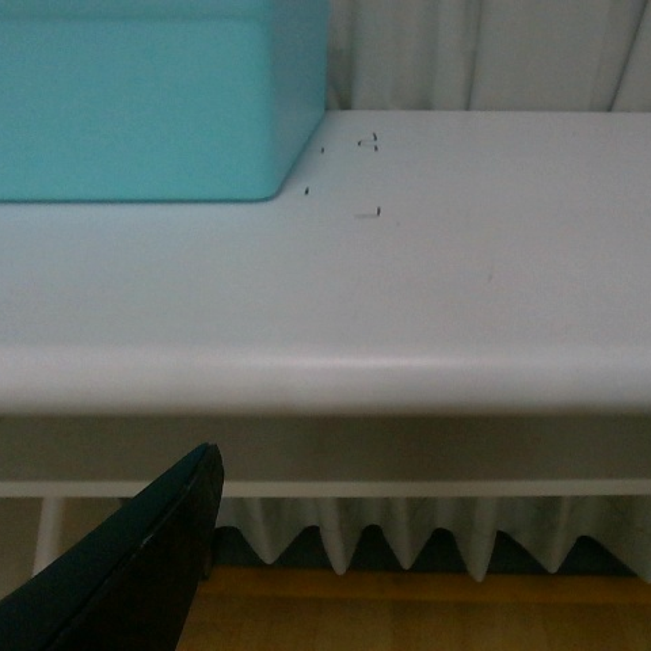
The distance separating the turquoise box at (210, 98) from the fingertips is 28.5 centimeters.
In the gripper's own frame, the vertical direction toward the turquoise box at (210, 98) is up.
